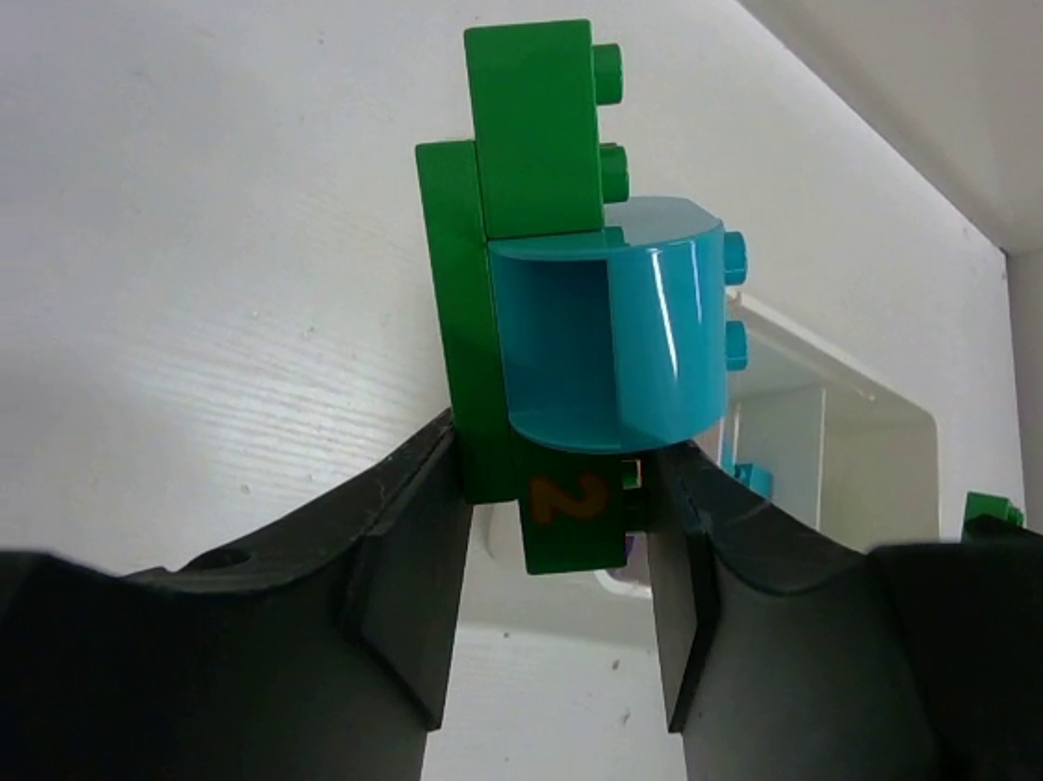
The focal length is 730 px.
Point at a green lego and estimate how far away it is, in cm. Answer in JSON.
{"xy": [542, 76], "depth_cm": 10.8}
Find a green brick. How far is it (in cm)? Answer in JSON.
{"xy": [448, 167], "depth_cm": 11.0}
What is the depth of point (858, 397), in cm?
43.0
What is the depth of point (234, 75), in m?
0.300
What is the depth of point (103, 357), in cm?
25.1
